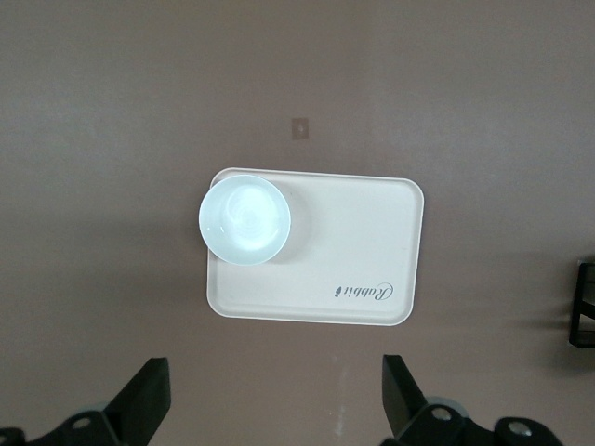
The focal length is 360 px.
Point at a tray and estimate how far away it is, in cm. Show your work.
Location: (344, 268)
Endpoints: (309, 322), (318, 174)
Size in pixels = √((318 - 309)² + (322 - 174)²) = 148 px
Actual size ≈ 22.1 cm
Depth = focal length × actual size / size in pixels = 360 × 22.1 / 148 = 53.8 cm
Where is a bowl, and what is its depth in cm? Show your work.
Location: (244, 217)
Endpoints: (199, 220), (290, 220)
Size in pixels = 290 - 199 = 91 px
Actual size ≈ 11.9 cm
Depth = focal length × actual size / size in pixels = 360 × 11.9 / 91 = 47.1 cm
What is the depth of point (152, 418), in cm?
13.2
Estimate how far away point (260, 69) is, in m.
0.498
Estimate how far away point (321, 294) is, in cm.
53.9
